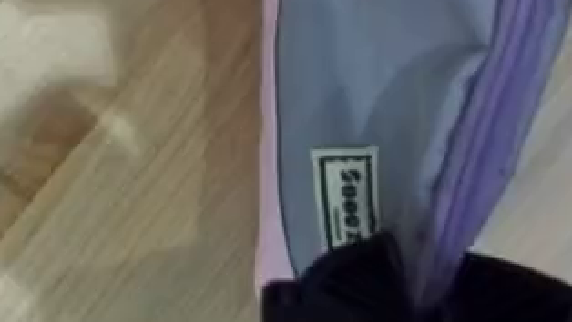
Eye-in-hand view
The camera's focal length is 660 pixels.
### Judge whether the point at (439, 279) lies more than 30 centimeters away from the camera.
No

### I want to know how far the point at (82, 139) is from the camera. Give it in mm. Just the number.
232

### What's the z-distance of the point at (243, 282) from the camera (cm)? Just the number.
26.1

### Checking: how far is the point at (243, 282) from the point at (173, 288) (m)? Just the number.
0.028

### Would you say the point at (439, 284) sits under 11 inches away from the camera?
Yes

